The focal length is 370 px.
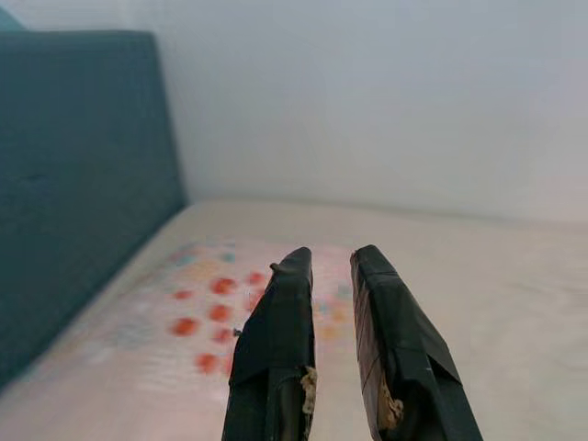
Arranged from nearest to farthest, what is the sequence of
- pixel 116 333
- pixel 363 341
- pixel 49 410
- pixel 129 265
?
pixel 363 341, pixel 49 410, pixel 116 333, pixel 129 265

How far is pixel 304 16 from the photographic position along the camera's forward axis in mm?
819

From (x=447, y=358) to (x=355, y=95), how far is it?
86.1cm

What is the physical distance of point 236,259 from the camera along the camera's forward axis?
562mm

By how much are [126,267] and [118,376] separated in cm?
45.5

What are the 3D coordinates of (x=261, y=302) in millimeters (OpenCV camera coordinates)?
(-6, 18, 78)

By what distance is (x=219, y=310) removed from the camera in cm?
46.7

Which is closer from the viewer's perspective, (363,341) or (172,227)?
(363,341)

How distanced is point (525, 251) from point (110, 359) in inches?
32.63

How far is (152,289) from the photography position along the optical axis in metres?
0.518

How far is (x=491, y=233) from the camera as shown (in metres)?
0.873

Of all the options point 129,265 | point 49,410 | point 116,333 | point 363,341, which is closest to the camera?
point 363,341

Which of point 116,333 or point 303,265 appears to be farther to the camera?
point 116,333

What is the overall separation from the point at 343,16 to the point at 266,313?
2.849 ft

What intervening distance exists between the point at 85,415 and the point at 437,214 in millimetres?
840

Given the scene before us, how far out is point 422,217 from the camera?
3.063ft

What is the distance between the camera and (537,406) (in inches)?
19.95

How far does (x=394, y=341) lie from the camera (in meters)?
0.067

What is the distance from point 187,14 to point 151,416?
33.03 inches

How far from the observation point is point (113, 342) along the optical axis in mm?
435

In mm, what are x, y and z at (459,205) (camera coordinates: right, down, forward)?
(419, -25, 929)

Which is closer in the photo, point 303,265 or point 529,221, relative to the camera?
point 303,265

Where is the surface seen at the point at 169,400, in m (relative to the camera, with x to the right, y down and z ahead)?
(-0.120, 0.181, 0.365)
